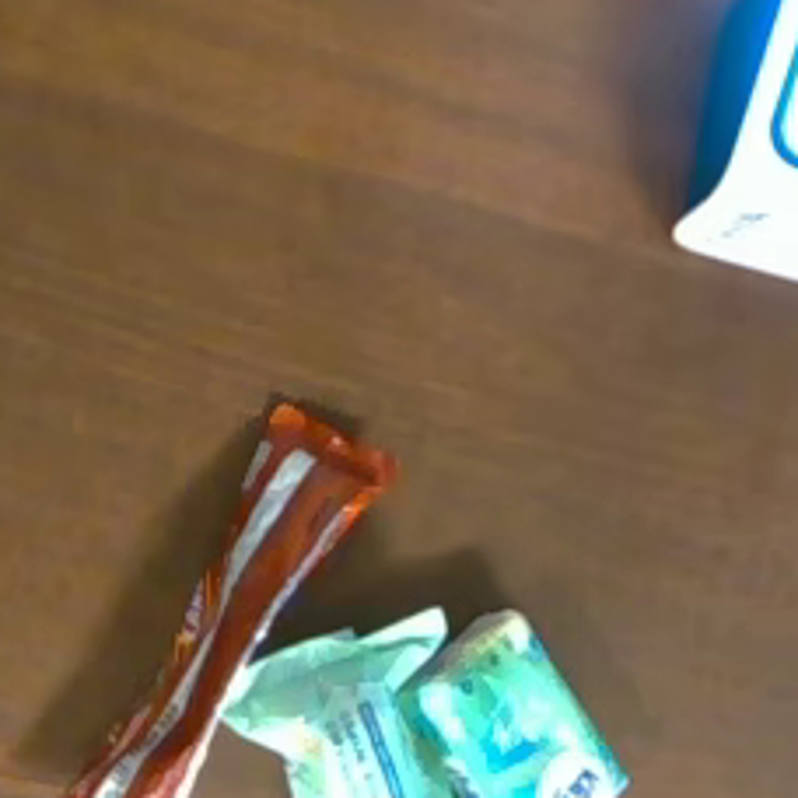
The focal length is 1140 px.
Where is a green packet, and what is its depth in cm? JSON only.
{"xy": [533, 771], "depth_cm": 39.3}
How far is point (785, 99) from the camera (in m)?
0.423
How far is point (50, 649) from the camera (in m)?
0.418
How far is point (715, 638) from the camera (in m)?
0.453
